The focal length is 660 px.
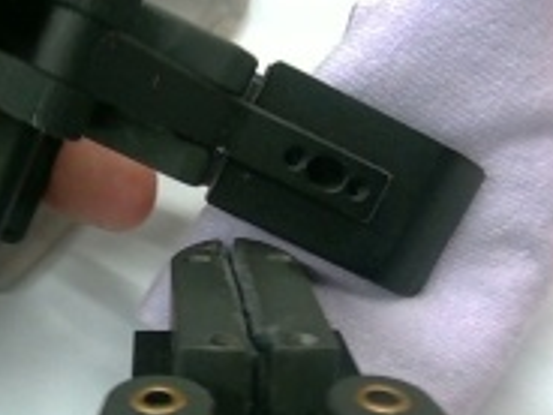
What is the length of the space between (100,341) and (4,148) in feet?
0.24

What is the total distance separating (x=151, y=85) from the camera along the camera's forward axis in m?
0.08

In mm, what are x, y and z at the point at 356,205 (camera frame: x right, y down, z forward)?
(11, 0, 100)

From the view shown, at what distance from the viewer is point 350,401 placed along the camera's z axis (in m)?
0.08

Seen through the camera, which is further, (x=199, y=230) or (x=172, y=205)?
(x=172, y=205)

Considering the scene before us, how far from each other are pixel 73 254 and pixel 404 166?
9.0 centimetres

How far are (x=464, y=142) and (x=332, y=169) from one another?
0.083 ft

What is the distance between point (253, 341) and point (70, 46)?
0.146 ft

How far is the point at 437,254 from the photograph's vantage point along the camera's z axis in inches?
4.27

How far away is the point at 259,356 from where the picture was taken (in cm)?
8.5

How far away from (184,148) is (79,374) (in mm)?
70

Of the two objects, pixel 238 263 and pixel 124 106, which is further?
pixel 238 263

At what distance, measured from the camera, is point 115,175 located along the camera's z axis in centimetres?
11.3

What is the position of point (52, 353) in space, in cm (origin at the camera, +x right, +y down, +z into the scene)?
(-5.0, 3.2, 13.8)

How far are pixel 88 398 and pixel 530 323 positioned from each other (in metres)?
0.09

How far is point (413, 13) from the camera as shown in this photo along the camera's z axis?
0.11 m

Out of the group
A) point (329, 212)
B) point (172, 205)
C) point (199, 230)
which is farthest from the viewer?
point (172, 205)

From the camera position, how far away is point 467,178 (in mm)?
106

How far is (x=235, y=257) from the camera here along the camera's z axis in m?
0.11

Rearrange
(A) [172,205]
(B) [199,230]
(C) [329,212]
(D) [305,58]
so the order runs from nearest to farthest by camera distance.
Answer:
(C) [329,212]
(B) [199,230]
(A) [172,205]
(D) [305,58]

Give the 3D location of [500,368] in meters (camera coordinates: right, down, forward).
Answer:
(0.037, 0.027, 0.114)

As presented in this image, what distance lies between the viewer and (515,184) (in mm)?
113
